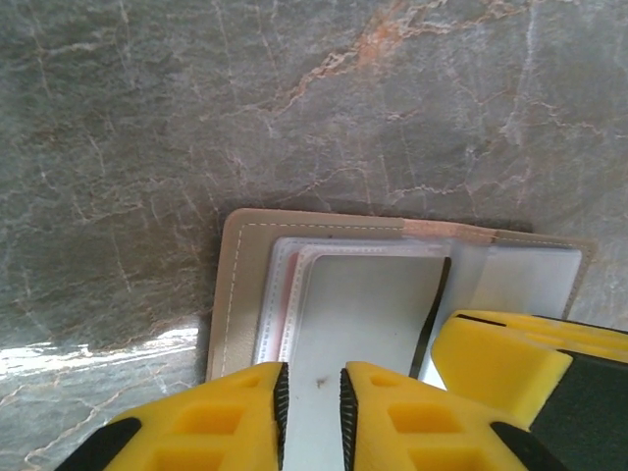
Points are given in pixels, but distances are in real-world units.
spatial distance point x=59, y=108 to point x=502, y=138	0.135 m.
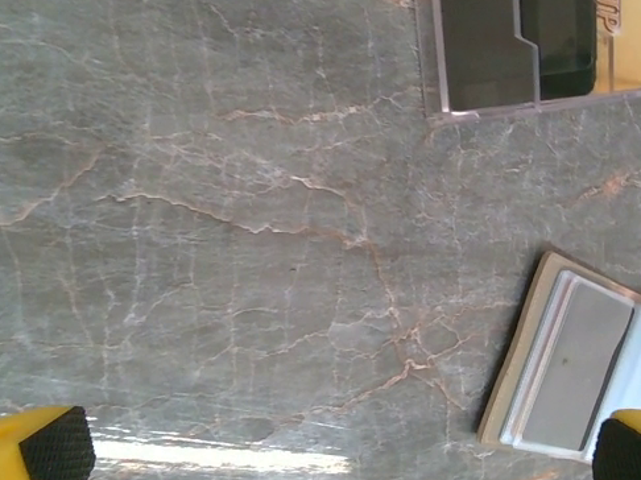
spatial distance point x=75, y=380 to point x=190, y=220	0.068 m.
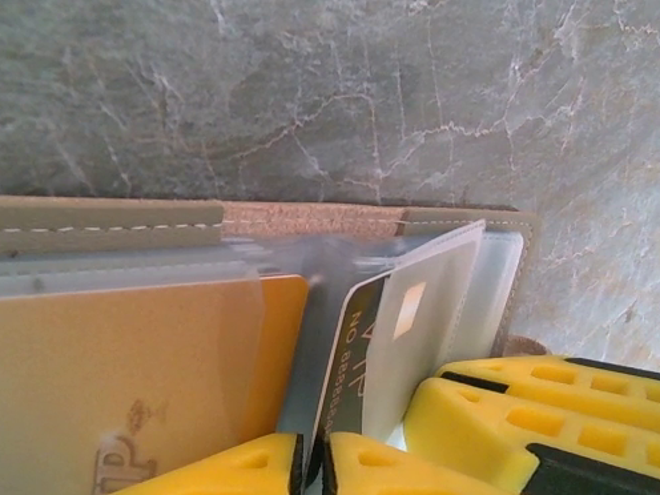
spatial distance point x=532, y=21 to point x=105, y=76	0.093 m.
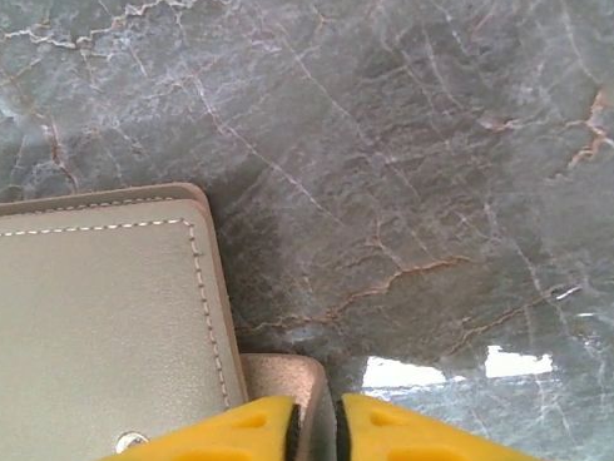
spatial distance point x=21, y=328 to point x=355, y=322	0.070 m.
